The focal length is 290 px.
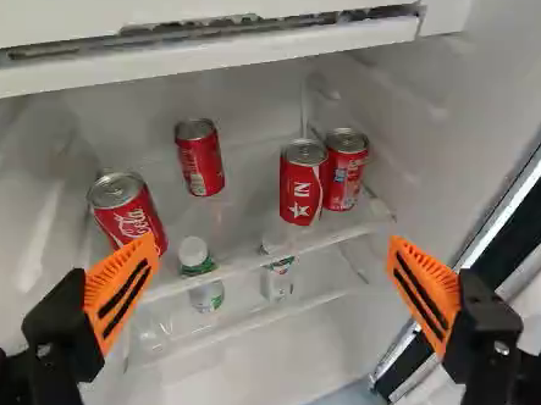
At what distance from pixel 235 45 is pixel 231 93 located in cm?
31.5

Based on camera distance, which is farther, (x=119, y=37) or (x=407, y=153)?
(x=407, y=153)

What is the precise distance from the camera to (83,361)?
4.66 inches

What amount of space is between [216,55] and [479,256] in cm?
31.1

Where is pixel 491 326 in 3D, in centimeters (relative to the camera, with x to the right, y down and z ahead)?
(8.1, 4.5, 10.9)

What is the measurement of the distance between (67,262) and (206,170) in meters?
0.19

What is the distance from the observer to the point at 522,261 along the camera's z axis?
257mm

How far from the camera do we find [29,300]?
0.25m

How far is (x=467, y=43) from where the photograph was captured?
0.748 feet

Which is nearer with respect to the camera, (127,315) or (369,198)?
(127,315)

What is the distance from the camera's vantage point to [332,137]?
0.35 metres

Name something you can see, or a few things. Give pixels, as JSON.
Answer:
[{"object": "clear shelf", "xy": [248, 255]}]

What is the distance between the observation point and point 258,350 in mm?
638

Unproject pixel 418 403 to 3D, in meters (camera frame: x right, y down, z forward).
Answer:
(0.184, 0.250, 0.380)

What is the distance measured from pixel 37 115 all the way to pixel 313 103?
39.5cm

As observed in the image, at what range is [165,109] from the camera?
466 mm

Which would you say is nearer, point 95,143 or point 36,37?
point 36,37

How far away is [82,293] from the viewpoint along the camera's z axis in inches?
4.75
